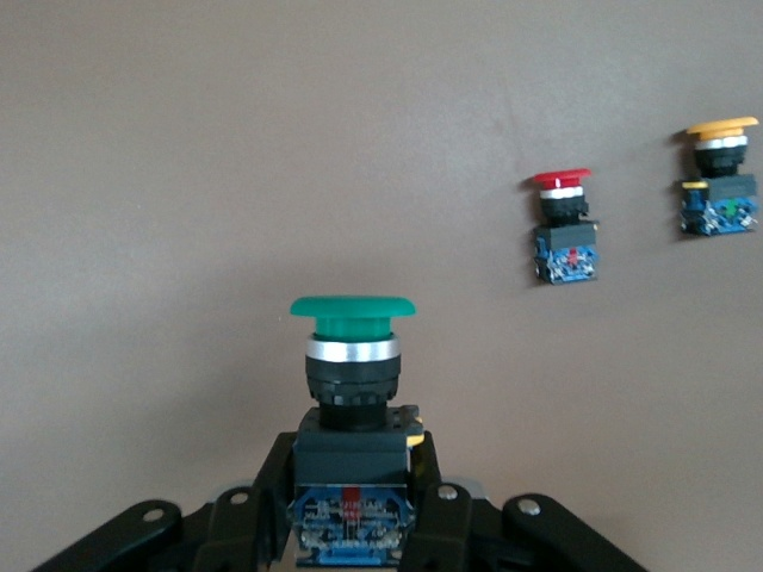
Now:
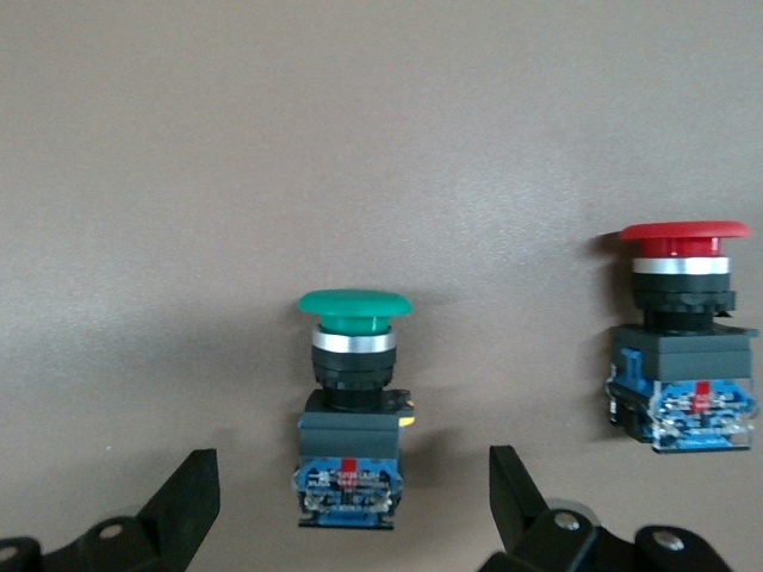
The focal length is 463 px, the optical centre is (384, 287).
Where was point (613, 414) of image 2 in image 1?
[537, 272]
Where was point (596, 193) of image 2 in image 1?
[521, 156]
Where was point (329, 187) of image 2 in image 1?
[378, 169]
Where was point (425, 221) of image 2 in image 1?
[430, 182]
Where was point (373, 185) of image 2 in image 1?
[402, 165]
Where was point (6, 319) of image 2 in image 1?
[219, 258]
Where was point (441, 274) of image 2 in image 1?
[442, 209]
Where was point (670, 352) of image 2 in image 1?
[556, 236]
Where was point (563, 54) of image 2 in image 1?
[497, 80]
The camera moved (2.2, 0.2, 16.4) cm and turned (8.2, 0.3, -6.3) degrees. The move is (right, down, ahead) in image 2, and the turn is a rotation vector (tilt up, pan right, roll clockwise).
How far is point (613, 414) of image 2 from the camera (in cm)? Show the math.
Match in image 1: (537, 272)
Lens distortion: small
Without the rotation = (537, 272) rotated by (-8.2, -0.3, 6.3) degrees = (533, 355)
Shift in x = 533 - 613 = -80 px
Pixels from centre = 533 - 384 = 149 px
Depth = (focal length × move right - pixels from centre × move ahead) / shift = (463 × 2.2 - 149 × 16.4) / (-80) = (1018.6 - 2443.6) / (-80) = -1425 / (-80) = 17.8 cm
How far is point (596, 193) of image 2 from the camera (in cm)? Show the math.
Match in image 1: (521, 156)
Lens distortion: small
Without the rotation = (521, 156) rotated by (-8.2, -0.3, 6.3) degrees = (524, 240)
Shift in x = 524 - 596 = -72 px
Pixels from centre = 524 - 384 = 140 px
Depth = (focal length × move right - pixels from centre × move ahead) / shift = (463 × 2.2 - 140 × 16.4) / (-72) = (1018.6 - 2296) / (-72) = -1277.4 / (-72) = 17.7 cm
